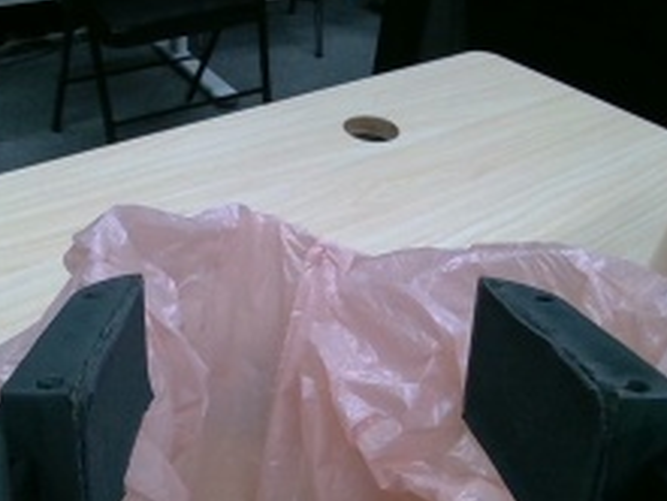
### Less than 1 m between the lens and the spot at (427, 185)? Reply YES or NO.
YES

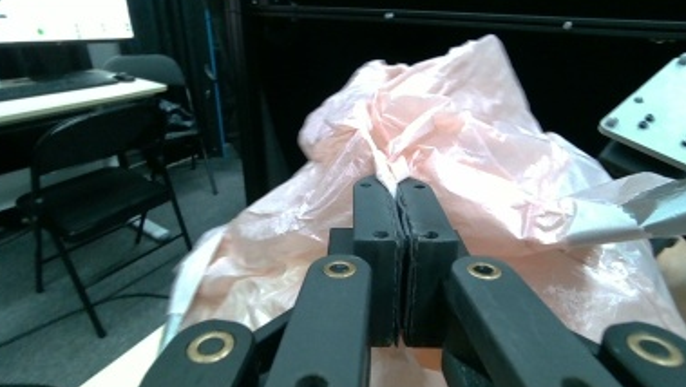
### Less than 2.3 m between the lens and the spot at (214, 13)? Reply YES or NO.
YES

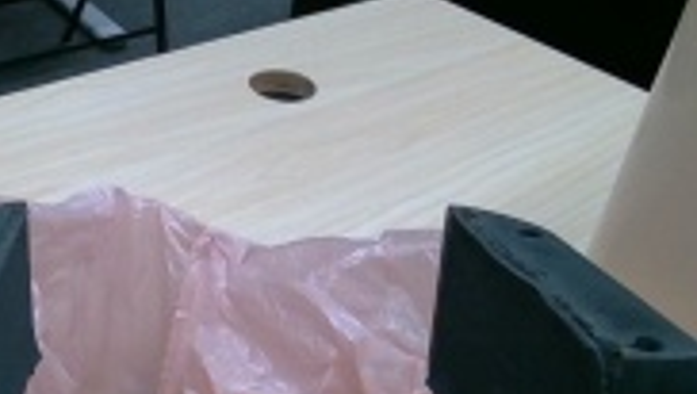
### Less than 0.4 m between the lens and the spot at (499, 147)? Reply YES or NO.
NO

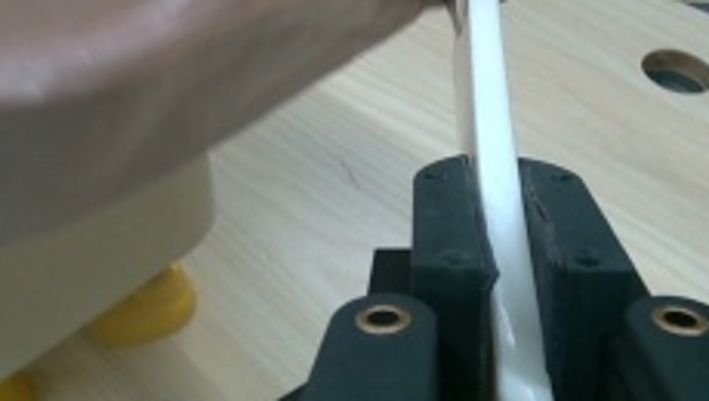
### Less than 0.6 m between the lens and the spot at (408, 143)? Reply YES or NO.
YES

